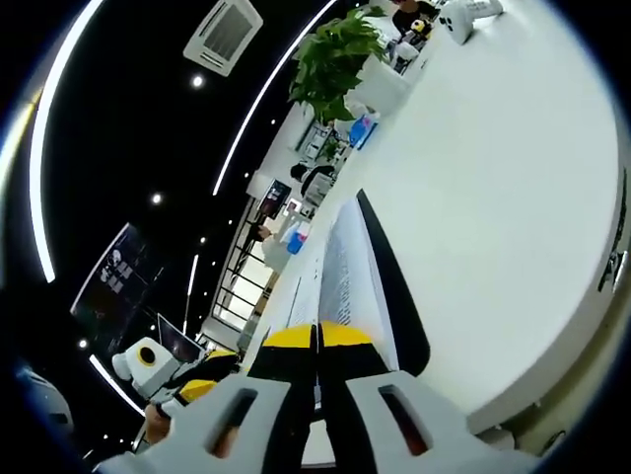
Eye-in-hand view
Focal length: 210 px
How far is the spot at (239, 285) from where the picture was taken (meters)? around 5.642 metres
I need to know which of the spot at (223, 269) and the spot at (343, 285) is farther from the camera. the spot at (223, 269)
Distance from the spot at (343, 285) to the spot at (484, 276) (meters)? around 0.114 metres
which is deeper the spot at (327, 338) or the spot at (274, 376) the spot at (327, 338)
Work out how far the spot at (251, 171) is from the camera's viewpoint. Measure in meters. around 5.234 metres
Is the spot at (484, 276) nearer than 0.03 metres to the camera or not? no
